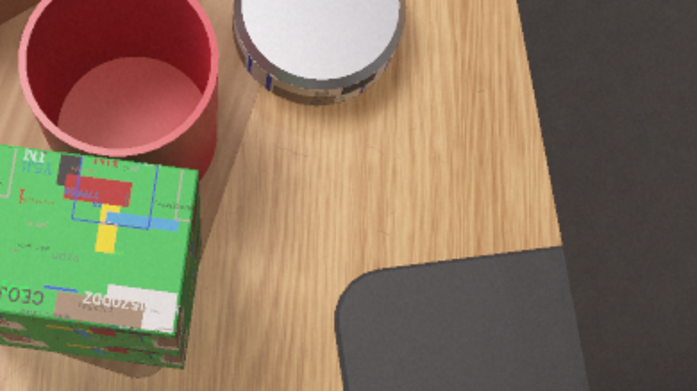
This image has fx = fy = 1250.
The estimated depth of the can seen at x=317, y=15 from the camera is 61.1 centimeters.
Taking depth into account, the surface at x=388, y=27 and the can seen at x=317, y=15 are 3.5 centimeters apart.
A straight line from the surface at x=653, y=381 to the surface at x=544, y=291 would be 19.5 centimeters long.
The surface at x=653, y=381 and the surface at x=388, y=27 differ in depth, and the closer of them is the surface at x=653, y=381.
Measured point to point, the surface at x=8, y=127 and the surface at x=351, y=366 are 20.9 centimeters apart.
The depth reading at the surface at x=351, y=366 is 60.3 centimeters.
